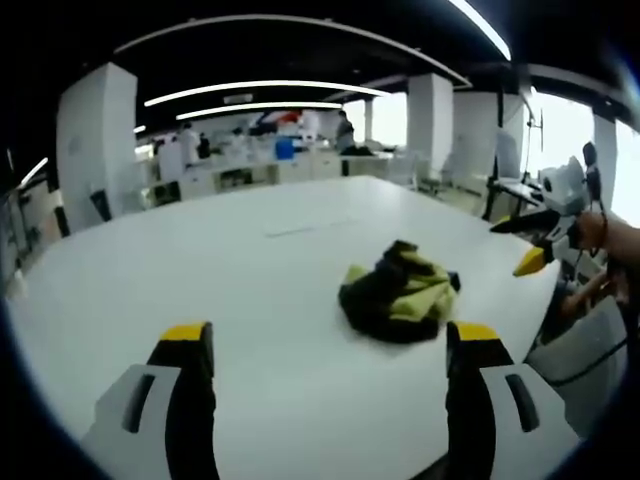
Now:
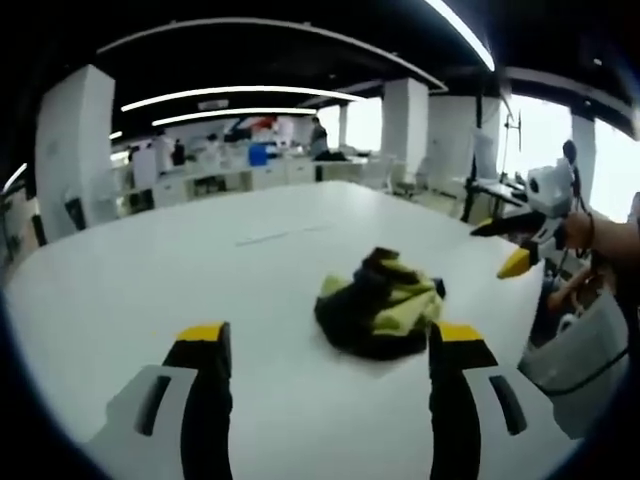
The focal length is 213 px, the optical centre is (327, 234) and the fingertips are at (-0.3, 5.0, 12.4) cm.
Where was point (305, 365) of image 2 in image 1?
[326, 348]
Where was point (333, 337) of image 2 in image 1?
[354, 322]
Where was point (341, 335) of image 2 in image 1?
[361, 320]
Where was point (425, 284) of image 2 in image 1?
[440, 276]
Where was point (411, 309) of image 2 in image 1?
[426, 298]
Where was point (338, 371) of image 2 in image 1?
[357, 353]
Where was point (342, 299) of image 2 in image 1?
[364, 287]
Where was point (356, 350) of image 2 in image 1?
[375, 334]
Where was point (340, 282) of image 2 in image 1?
[363, 271]
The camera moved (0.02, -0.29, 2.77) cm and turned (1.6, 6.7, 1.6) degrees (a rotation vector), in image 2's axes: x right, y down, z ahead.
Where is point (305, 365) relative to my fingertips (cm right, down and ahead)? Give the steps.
In image 1: (326, 348)
Lens distortion: too large to triangulate
Estimated depth ≈ 21.5 cm
Right of the camera ≈ -2.6 cm
Down from the camera ≈ 15.5 cm
From the fingertips = (right, down, depth) − fingertips = (-2.6, 15.5, 21.5) − (-0.3, 5.0, 12.4) = (-2.3, 10.5, 9.1) cm
Is that point where the fingertips would close? no
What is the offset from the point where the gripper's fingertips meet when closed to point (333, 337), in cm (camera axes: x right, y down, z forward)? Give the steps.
In image 1: (354, 322)
Lens distortion: too large to triangulate
Estimated depth ≈ 25.1 cm
Right of the camera ≈ 0.7 cm
Down from the camera ≈ 13.3 cm
From the fingertips = (right, down, depth) − fingertips = (0.7, 13.3, 25.1) − (-0.3, 5.0, 12.4) = (1.0, 8.3, 12.7) cm
Is that point where the fingertips would close? no
